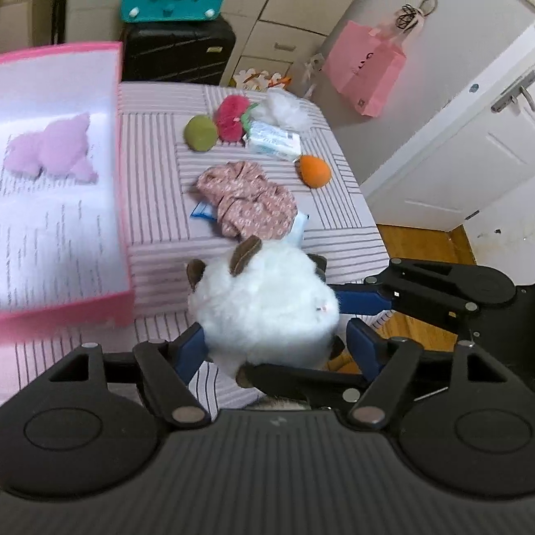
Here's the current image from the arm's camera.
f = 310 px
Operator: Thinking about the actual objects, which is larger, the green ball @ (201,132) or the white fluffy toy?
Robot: white fluffy toy
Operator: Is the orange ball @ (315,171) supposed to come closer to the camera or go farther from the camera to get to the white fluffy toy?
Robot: closer
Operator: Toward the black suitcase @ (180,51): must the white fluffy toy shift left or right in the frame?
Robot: left
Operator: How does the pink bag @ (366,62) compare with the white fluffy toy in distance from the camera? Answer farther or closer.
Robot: farther
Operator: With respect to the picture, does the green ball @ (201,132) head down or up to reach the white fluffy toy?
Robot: down
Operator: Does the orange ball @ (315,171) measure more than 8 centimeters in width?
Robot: No.
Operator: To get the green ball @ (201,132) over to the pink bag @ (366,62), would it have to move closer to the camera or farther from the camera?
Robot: farther
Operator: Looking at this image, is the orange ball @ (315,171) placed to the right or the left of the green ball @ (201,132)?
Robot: right
